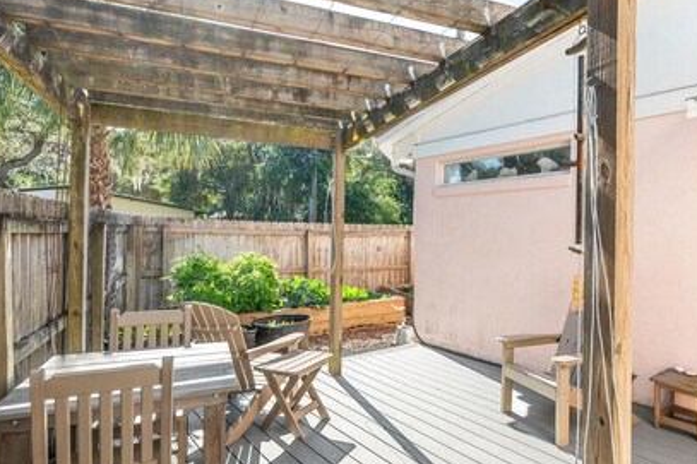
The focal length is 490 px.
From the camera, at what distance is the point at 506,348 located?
3.91 meters

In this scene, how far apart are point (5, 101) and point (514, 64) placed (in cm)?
539

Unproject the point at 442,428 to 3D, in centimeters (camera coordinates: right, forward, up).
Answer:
(73, 358, -151)

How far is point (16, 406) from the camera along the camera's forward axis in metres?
2.21

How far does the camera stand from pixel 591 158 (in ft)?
5.39

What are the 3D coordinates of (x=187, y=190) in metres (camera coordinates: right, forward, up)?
(-6.11, 20.29, 1.53)

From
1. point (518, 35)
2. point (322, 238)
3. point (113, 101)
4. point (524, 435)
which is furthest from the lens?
point (322, 238)

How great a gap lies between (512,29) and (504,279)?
332 cm

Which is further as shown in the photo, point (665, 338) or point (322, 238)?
point (322, 238)

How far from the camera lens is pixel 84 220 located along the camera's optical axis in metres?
4.32

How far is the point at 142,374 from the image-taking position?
79.4 inches

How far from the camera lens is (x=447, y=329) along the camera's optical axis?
609 cm

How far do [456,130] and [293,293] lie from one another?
11.5 feet

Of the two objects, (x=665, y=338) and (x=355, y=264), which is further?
(x=355, y=264)

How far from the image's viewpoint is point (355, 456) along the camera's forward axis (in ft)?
10.5

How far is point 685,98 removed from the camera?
366 centimetres

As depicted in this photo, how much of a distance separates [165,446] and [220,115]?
3.24 m

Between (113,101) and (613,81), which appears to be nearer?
(613,81)

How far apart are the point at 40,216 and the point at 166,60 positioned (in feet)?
4.25

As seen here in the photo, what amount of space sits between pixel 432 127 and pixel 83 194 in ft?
13.2

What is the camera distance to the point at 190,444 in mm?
3519

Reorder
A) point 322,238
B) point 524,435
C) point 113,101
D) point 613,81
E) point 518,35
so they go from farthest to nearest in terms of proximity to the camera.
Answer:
point 322,238 → point 113,101 → point 524,435 → point 518,35 → point 613,81

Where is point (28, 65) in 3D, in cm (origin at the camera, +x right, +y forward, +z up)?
(-184, 323, 96)
